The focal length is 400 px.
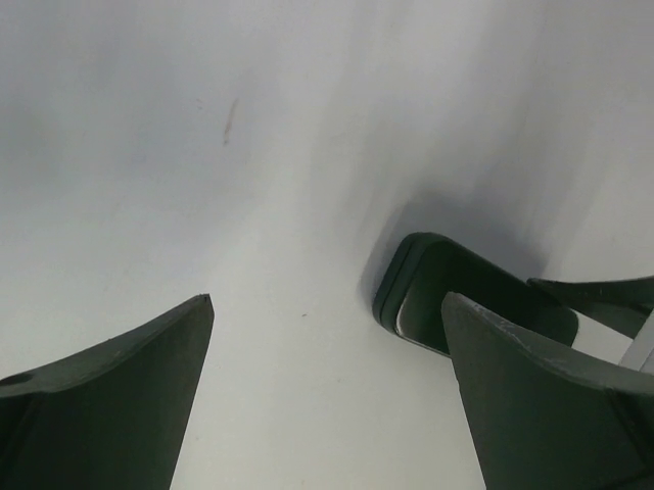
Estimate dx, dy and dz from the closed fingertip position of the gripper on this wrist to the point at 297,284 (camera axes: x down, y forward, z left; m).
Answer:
(0.004, 0.095, 0.018)

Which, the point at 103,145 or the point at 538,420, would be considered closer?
the point at 538,420

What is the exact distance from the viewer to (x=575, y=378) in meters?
0.072

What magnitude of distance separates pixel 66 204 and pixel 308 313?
0.143 meters

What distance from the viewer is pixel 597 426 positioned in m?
0.064

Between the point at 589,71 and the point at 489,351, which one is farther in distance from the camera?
the point at 589,71

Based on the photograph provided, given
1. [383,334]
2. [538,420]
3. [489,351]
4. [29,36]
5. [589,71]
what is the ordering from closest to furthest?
1. [538,420]
2. [489,351]
3. [29,36]
4. [383,334]
5. [589,71]

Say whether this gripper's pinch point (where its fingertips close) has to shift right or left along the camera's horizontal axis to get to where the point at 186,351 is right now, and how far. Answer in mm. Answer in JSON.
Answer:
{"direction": "left", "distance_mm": 42}

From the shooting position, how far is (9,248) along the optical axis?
0.187 meters

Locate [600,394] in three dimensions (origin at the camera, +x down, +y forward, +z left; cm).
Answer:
(2.3, 6.3, -4.3)

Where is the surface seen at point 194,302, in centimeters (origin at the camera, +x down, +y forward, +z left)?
(1.8, 13.5, 4.6)

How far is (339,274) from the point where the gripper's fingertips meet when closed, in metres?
0.104

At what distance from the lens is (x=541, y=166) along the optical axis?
29.9 centimetres

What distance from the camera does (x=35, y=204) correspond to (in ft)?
0.617

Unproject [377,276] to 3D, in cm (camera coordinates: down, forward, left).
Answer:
(1.8, 26.4, -3.1)

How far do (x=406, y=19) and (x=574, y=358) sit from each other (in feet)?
0.731

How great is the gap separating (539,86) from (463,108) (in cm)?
6.8

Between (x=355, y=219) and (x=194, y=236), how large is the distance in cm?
9.6

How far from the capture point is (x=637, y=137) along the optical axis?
1.083 ft

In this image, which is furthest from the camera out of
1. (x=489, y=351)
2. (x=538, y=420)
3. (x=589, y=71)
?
(x=589, y=71)

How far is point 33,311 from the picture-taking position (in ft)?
0.643

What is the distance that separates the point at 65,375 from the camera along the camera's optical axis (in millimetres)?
77

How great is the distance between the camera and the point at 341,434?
10.93 inches

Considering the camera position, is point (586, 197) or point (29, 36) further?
point (586, 197)

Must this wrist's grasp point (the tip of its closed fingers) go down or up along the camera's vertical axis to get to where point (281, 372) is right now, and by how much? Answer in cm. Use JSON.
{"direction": "down", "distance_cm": 6.0}

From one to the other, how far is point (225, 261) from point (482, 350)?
0.508ft

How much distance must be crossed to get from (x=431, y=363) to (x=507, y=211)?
0.126 metres
